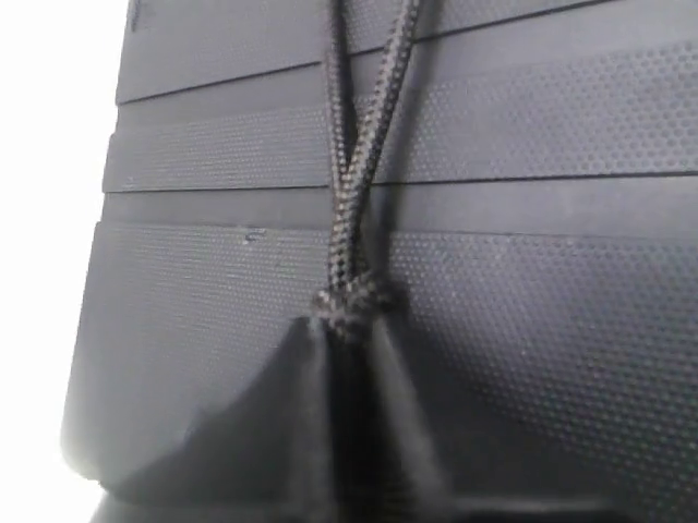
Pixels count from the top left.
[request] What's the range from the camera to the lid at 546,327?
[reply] Approx. 11.0cm
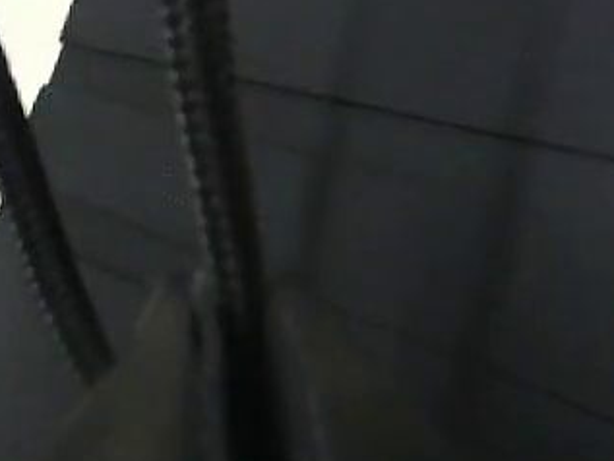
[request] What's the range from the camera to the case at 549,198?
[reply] Approx. 16.3cm
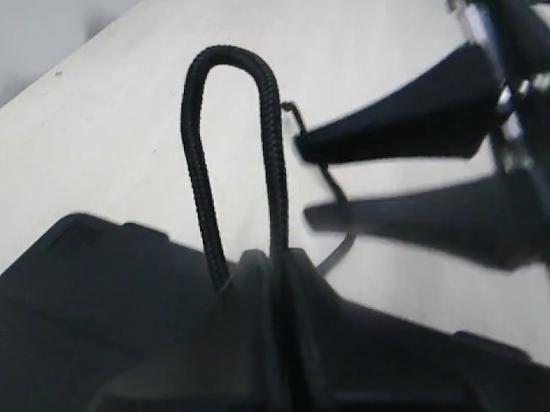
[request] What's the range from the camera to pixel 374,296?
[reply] Approx. 26.4cm
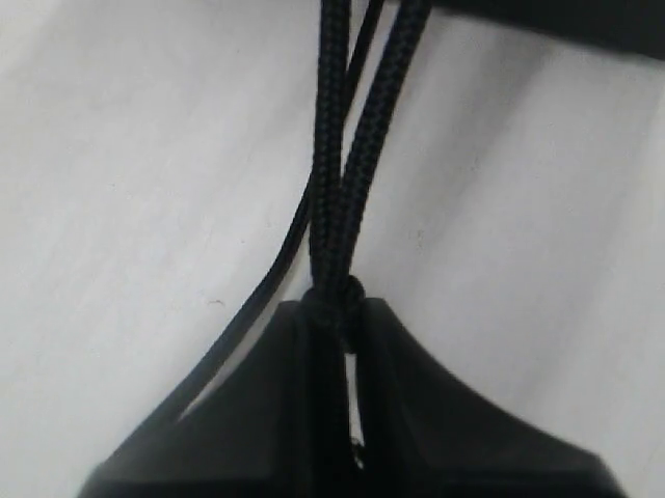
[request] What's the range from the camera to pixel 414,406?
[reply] Approx. 7.1cm
